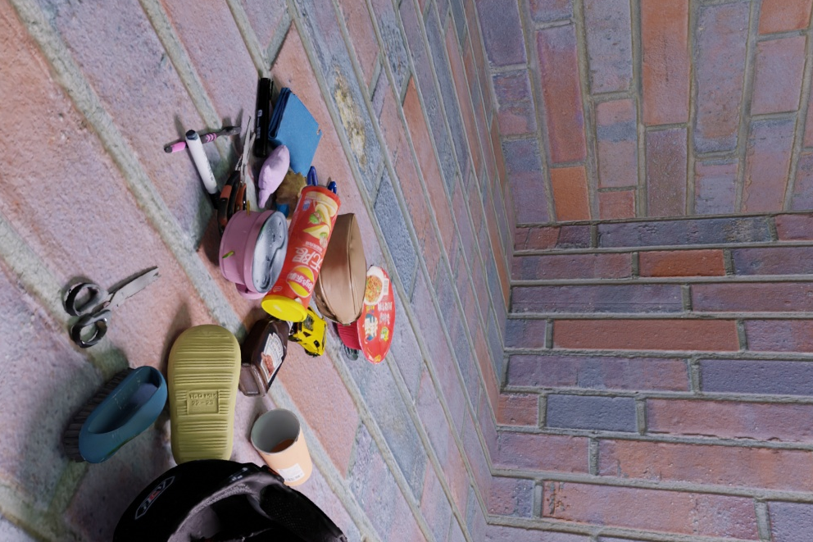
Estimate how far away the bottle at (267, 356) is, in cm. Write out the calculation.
Edges: (268, 317), (257, 396)
True size parallel to the image plane: about 12.4 cm
Size in the image = sqrt((268 - 257)^2 + (396 - 317)^2) = 80 px
Focal length: about 750 px
Distance from the camera = focal length * true size / size in the image = 750 * 12.4 / 80 = 116.2 cm
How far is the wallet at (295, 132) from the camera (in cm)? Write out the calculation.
Edges: (283, 87), (304, 176)
True size parallel to the image plane: about 15.6 cm
Size in the image = sqrt((304 - 283)^2 + (176 - 87)^2) = 91 px
Distance from the camera = focal length * true size / size in the image = 750 * 15.6 / 91 = 128.6 cm
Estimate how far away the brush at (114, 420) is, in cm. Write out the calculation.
Edges: (72, 460), (160, 372)
True size parallel to the image plane: about 13.4 cm
Size in the image = sqrt((160 - 72)^2 + (460 - 372)^2) = 124 px
Distance from the camera = focal length * true size / size in the image = 750 * 13.4 / 124 = 81.0 cm
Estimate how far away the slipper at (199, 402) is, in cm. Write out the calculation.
Edges: (201, 324), (201, 460)
True size parallel to the image plane: about 17.3 cm
Size in the image = 460 - 324 = 136 px
Distance from the camera = focal length * true size / size in the image = 750 * 17.3 / 136 = 95.4 cm
